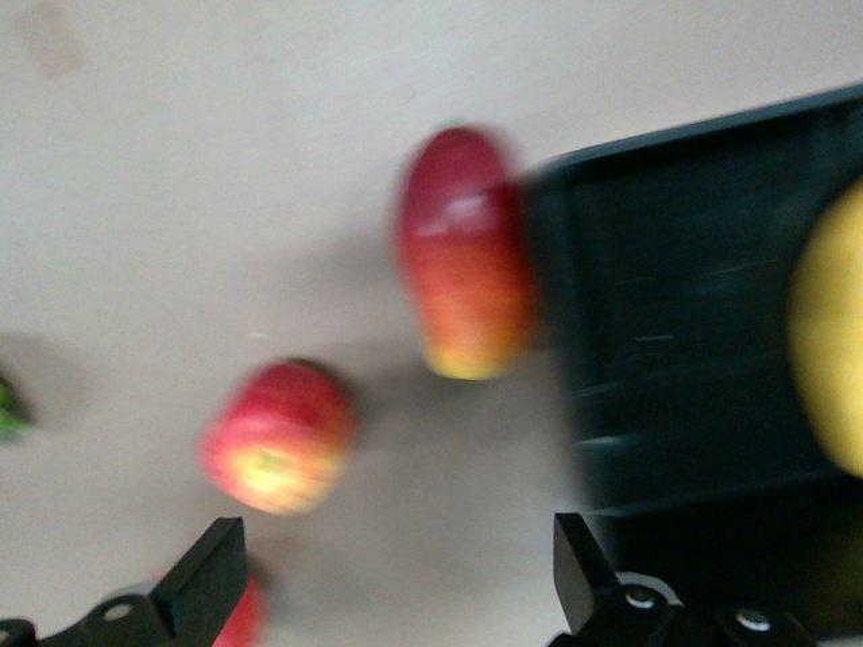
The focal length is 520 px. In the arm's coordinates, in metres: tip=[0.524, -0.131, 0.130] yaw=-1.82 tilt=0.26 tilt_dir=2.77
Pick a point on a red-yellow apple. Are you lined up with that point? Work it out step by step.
Red-yellow apple: at (277, 433)
Spot straight below the gripper: (424, 355)
Offset right in the image ≈ -0.066 m
Offset up in the image ≈ -0.013 m
Image right, in the arm's axes = (cos(yaw), sin(yaw)) = (cos(-1.82), sin(-1.82)) = (-0.247, -0.969)
Image up, in the arm's axes = (-sin(yaw), cos(yaw)) = (0.969, -0.247)
Move = offset right × image right + offset up × image up = -0.066 × (-0.247, -0.969) + (-0.013) × (0.969, -0.247) = (0.004, 0.067) m
New position = tip + move = (0.524, -0.131) + (0.004, 0.067) = (0.528, -0.064) m
Length of the move = √(0.004² + 0.067²) = 0.067 m
Lined up (within 0.02 m)? 0.067 ≥ 0.02, so no
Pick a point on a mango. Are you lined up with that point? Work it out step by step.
Mango: at (465, 256)
Spot straight below the gripper: (424, 355)
Offset right in the image ≈ 0.022 m
Offset up in the image ≈ 0.068 m
Image right, in the arm's axes = (cos(yaw), sin(yaw)) = (cos(-1.82), sin(-1.82)) = (-0.247, -0.969)
Image up, in the arm's axes = (-sin(yaw), cos(yaw)) = (0.969, -0.247)
Move = offset right × image right + offset up × image up = 0.022 × (-0.247, -0.969) + 0.068 × (0.969, -0.247) = (0.060, -0.038) m
New position = tip + move = (0.524, -0.131) + (0.060, -0.038) = (0.584, -0.169) m
Length of the move = √(0.060² + (-0.038)²) = 0.071 m
Lined up (within 0.02 m)? 0.071 ≥ 0.02, so no
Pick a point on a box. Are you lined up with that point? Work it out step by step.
Box: at (674, 310)
Spot straight below the gripper: (424, 355)
Offset right in the image ≈ 0.137 m
Offset up in the image ≈ 0.026 m
Image right, in the arm's axes = (cos(yaw), sin(yaw)) = (cos(-1.82), sin(-1.82)) = (-0.247, -0.969)
Image up, in the arm's axes = (-sin(yaw), cos(yaw)) = (0.969, -0.247)
Move = offset right × image right + offset up × image up = 0.137 × (-0.247, -0.969) + 0.026 × (0.969, -0.247) = (-0.009, -0.139) m
New position = tip + move = (0.524, -0.131) + (-0.009, -0.139) = (0.515, -0.270) m
Length of the move = √((-0.009)² + (-0.139)²) = 0.139 m
Lined up (within 0.02 m)? 0.139 ≥ 0.02, so no
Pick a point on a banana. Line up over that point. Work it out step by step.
Banana: at (832, 336)
Spot straight below the gripper: (424, 355)
Offset right in the image ≈ 0.214 m
Offset up in the image ≈ 0.016 m
Image right, in the arm's axes = (cos(yaw), sin(yaw)) = (cos(-1.82), sin(-1.82)) = (-0.247, -0.969)
Image up, in the arm's axes = (-sin(yaw), cos(yaw)) = (0.969, -0.247)
Move = offset right × image right + offset up × image up = 0.214 × (-0.247, -0.969) + 0.016 × (0.969, -0.247) = (-0.037, -0.211) m
New position = tip + move = (0.524, -0.131) + (-0.037, -0.211) = (0.487, -0.342) m
Length of the move = √((-0.037)² + (-0.211)²) = 0.214 m
Lined up before moving (within 0.02 m)? 0.214 ≥ 0.02, so no
